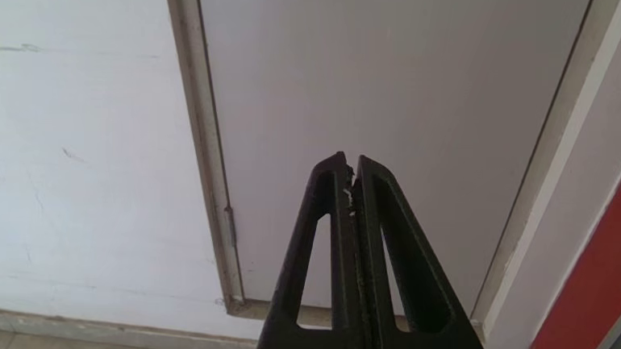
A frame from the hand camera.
The spot at column 306, row 143 is at a depth of 84.4 cm.
The spot at column 447, row 70 lies at roughly 73.0 cm from the camera.
The estimated depth of the spot at column 177, row 2 from the camera is 69.8 cm.
In this image, the depth of the spot at column 250, row 66 is roughly 76.1 cm.
The camera is separated from the spot at column 460, row 147 by 81.3 cm.
Comparing the spot at column 24, row 89 and the spot at column 476, row 11, the smaller distance from the camera belongs to the spot at column 476, row 11.
